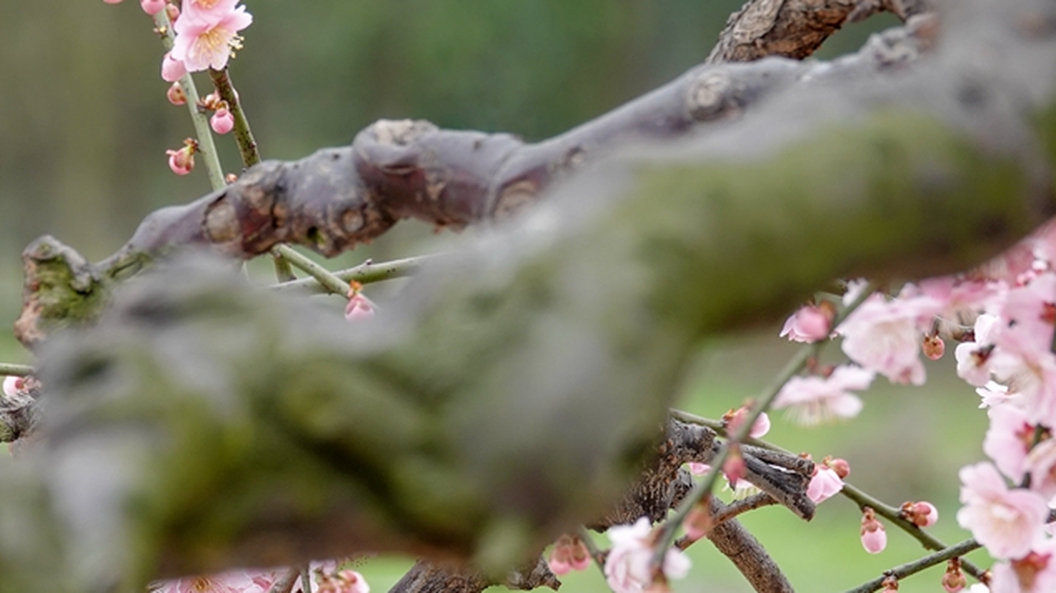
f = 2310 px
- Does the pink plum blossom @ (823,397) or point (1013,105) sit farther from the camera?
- the pink plum blossom @ (823,397)
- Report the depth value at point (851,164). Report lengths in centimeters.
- 48.1 centimeters
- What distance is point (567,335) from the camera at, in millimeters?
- 461 millimeters
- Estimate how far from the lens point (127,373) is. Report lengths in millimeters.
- 452 millimeters
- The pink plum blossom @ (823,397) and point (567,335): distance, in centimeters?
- 15.8 centimeters
